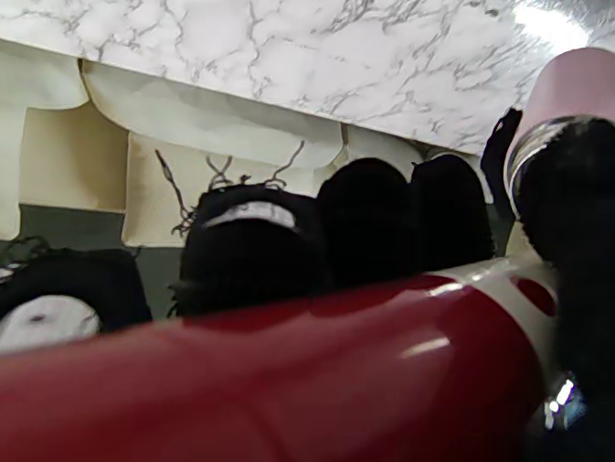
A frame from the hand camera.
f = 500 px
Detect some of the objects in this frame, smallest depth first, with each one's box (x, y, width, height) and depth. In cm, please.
beige chair: [19, 103, 109, 109]; 59.7 cm
beige chair: [122, 133, 204, 114]; 66.1 cm
beige chair: [82, 62, 261, 107]; 67.2 cm
beige chair: [335, 126, 87, 53]; 94.3 cm

